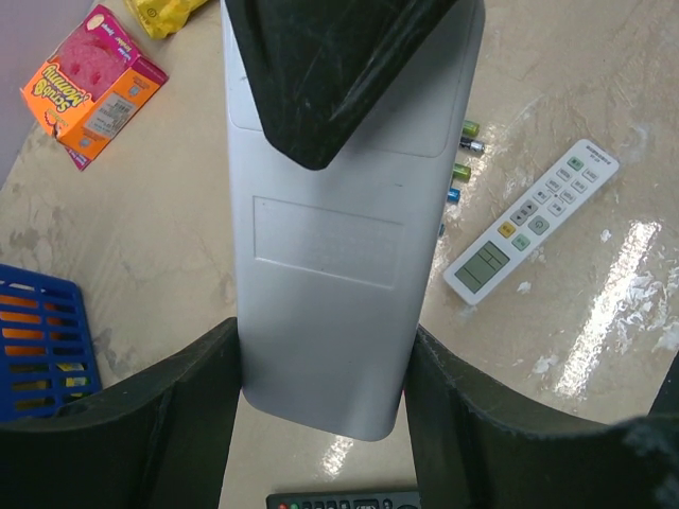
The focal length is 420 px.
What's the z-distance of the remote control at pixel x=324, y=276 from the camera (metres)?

0.105 metres

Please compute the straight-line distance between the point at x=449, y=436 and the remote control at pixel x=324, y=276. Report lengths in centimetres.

4.7 centimetres

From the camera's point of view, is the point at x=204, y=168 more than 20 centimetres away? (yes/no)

yes

